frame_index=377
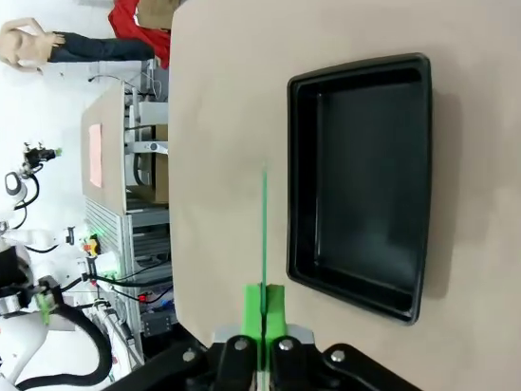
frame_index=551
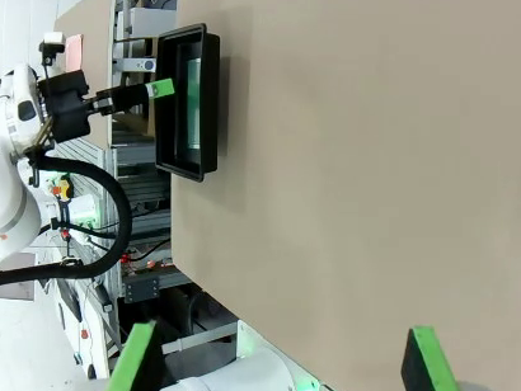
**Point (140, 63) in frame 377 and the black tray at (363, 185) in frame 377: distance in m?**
3.29 meters

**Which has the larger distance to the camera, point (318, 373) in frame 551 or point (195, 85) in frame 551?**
point (195, 85) in frame 551

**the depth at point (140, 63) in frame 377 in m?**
3.03 meters

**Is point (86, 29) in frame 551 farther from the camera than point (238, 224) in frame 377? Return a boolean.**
true

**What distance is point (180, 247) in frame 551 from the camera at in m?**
0.73 meters

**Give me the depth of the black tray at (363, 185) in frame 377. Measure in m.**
0.28 meters

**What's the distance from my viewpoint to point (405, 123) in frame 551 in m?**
0.36 meters

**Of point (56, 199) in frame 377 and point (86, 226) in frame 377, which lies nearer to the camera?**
point (86, 226) in frame 377

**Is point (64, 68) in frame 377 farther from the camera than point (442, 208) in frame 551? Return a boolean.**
true

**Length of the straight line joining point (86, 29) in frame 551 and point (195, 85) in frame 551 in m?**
1.35 meters

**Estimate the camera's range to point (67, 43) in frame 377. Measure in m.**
2.14 meters

